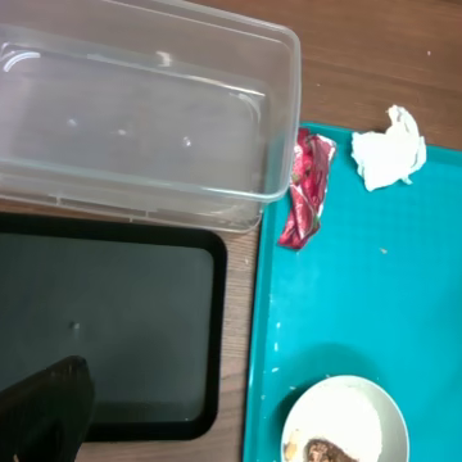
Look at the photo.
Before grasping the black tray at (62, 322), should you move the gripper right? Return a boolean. False
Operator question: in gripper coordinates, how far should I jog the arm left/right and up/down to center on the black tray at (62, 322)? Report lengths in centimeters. Move 21.2 cm left and 17.0 cm down.
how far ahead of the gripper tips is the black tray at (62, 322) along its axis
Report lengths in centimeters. Still 23.4 cm.
